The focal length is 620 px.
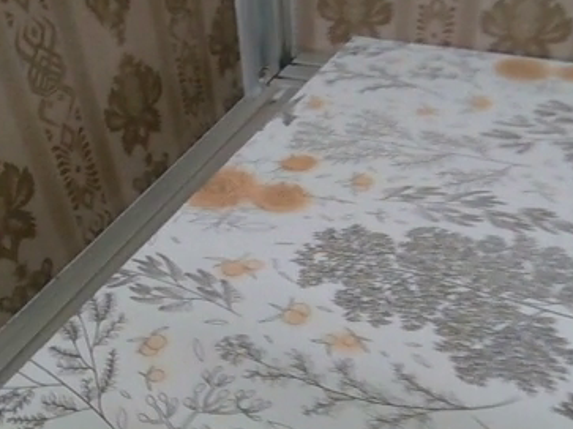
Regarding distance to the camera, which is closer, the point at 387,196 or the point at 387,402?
the point at 387,402

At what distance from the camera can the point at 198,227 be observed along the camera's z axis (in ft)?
1.163

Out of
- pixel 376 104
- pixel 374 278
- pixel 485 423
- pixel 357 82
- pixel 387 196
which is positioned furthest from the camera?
pixel 357 82

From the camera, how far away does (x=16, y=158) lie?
358 millimetres

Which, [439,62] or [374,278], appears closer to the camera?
[374,278]

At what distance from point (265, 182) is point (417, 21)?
0.240 meters

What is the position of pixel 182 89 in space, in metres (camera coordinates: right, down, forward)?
(-0.084, -0.100, 0.502)

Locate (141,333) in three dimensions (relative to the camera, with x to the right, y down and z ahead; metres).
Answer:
(-0.070, 0.057, 0.290)

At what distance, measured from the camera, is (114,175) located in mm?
442

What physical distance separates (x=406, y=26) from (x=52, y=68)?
12.08 inches

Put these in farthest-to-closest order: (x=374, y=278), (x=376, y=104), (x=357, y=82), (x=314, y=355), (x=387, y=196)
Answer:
(x=357, y=82)
(x=376, y=104)
(x=387, y=196)
(x=374, y=278)
(x=314, y=355)

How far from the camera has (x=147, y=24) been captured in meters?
0.446

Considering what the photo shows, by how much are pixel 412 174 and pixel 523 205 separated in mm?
68

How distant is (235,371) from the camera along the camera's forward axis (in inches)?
10.60

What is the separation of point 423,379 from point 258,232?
13.0cm

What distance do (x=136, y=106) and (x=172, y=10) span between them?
8.0 cm

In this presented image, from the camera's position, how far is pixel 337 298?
0.303 metres

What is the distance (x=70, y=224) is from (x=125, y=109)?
0.093 meters

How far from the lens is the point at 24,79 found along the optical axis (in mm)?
353

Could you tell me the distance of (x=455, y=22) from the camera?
1.731 ft

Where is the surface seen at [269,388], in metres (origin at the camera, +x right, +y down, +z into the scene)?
(-0.008, 0.075, 0.260)

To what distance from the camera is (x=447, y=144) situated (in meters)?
0.414
